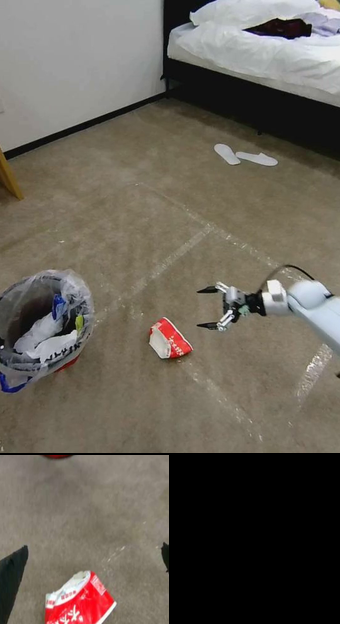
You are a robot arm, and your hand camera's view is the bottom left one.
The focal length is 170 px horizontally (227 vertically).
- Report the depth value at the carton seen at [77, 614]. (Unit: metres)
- around 0.315 m
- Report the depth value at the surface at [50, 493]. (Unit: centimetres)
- around 52.9 cm
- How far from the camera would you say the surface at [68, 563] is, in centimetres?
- around 41.2 cm
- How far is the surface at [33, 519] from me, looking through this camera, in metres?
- around 0.470 m
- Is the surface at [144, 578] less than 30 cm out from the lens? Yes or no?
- no
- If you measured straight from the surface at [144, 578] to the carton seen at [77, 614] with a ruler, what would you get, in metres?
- around 0.190 m
